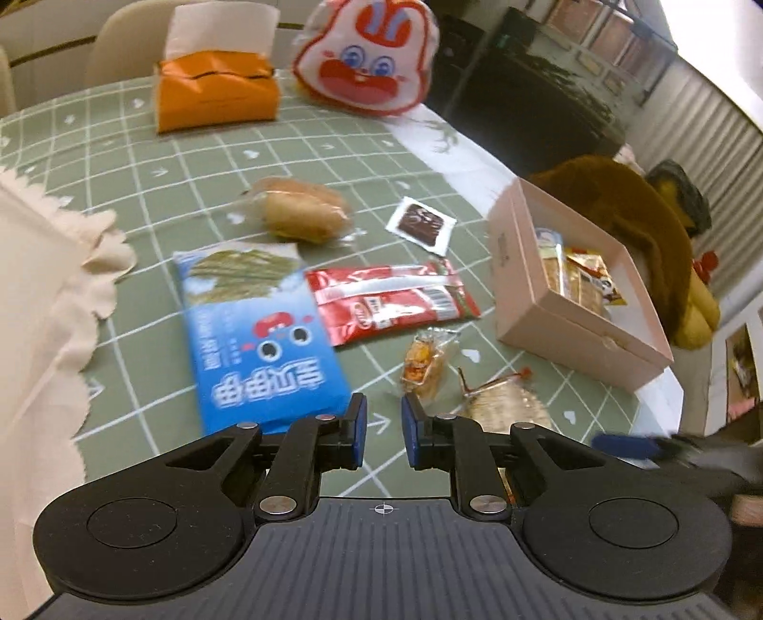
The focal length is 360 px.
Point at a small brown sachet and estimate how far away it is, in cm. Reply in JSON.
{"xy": [422, 224], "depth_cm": 35.6}
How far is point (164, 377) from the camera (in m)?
0.182
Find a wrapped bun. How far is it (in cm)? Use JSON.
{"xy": [303, 215], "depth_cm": 25.5}
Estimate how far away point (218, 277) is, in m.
0.214
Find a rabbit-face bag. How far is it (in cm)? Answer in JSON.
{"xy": [367, 57], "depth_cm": 41.1}
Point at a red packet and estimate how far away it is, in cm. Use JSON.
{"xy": [391, 303], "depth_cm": 26.7}
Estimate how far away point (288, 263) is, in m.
0.244
